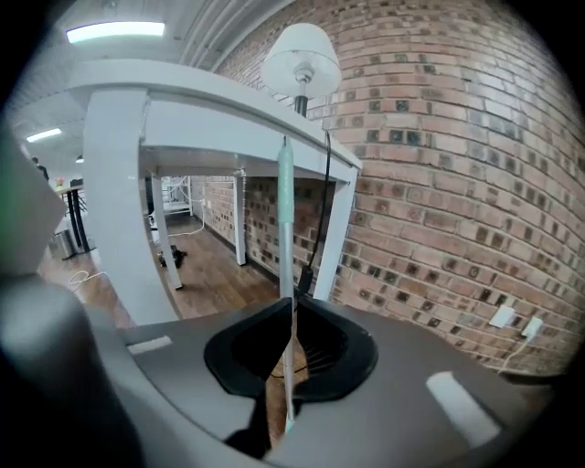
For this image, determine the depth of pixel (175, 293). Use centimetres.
65.7 centimetres

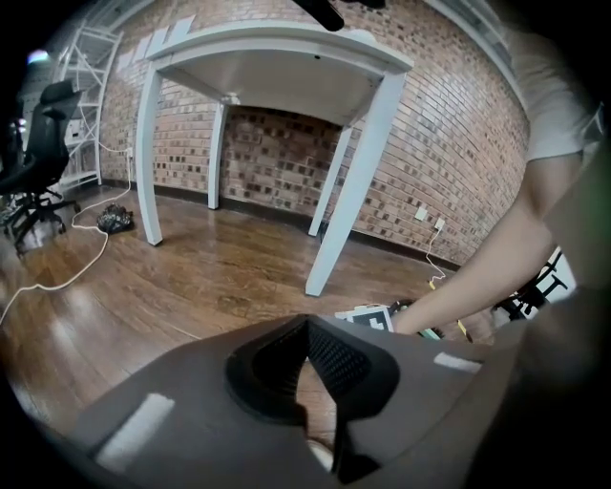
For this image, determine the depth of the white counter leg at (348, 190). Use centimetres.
33.2 centimetres

